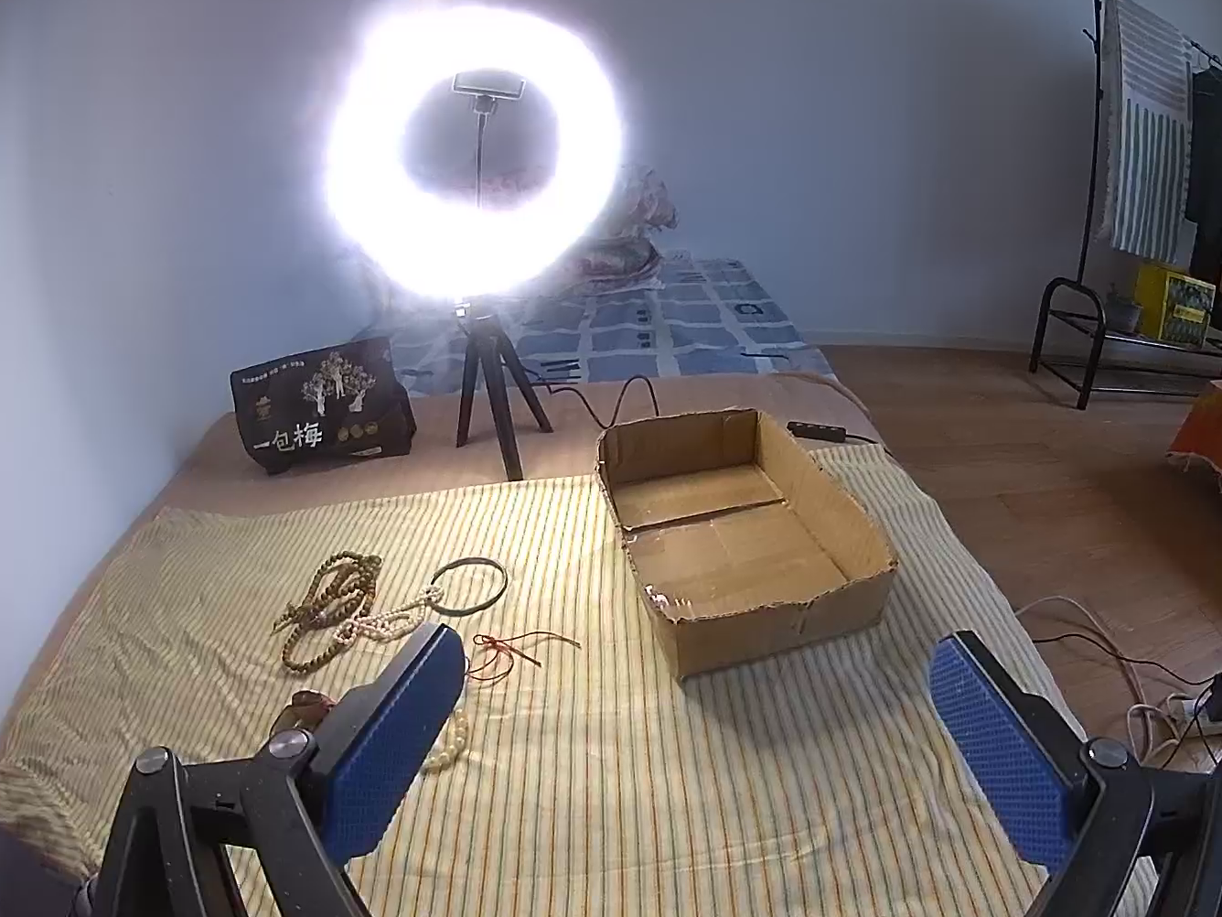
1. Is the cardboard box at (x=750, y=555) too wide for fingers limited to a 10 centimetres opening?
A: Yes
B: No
A
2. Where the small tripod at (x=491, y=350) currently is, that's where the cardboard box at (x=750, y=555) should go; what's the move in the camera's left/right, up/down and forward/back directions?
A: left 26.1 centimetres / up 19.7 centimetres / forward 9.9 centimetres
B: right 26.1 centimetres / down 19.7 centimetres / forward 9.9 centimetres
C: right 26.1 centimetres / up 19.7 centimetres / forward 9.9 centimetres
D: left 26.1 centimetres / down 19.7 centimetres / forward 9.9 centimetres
A
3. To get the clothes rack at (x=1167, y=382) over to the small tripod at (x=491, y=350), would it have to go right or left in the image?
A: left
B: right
A
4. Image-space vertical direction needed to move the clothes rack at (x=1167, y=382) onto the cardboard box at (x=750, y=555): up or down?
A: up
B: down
B
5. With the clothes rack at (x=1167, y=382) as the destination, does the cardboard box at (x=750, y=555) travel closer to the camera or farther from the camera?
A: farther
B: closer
A
